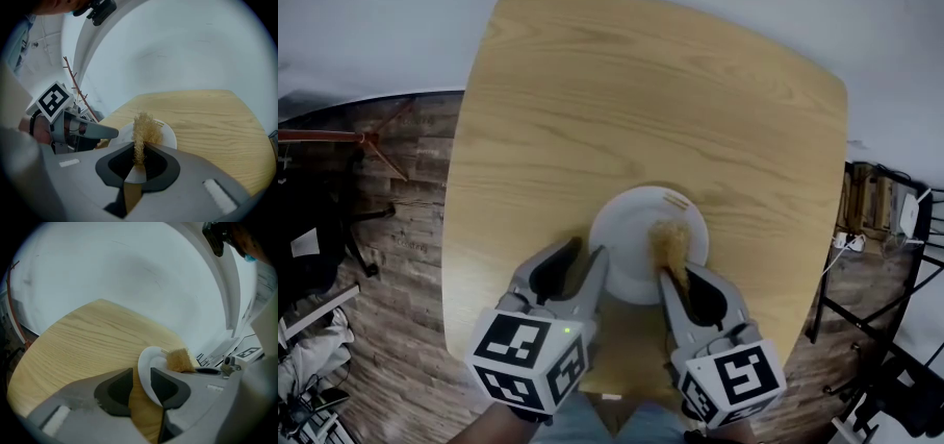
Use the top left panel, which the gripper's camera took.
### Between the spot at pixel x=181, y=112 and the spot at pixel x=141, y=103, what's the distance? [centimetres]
Close to 20 cm.

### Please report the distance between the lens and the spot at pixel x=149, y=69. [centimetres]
Looks like 35 cm.

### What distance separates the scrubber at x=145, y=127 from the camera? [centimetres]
Close to 11 cm.

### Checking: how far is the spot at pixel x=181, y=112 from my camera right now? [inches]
That's 7 in.

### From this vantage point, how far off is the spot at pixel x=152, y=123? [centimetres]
The depth is 11 cm.

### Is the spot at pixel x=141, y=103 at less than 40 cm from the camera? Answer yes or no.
Yes.

